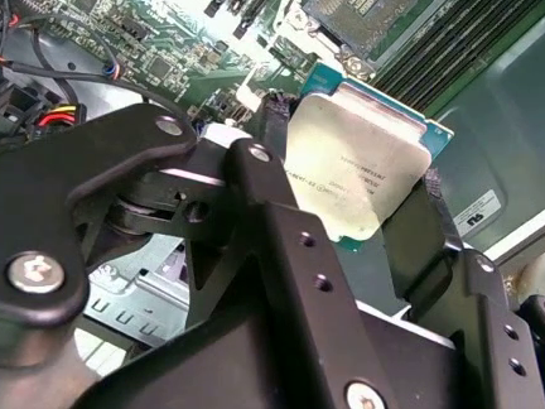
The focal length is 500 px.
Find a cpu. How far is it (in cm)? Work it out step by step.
Pixel: (351, 163)
Endpoints: (288, 126), (407, 194)
Apparent size = √((407 − 288)² + (194 − 126)²) = 137 px
Physical size ≈ 4.2 cm
Distance = focal length × physical size / apparent size = 500 × 4.2 / 137 = 15.3 cm
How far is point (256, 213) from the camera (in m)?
0.092
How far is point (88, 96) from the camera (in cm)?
35.8
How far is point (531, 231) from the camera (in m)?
0.211
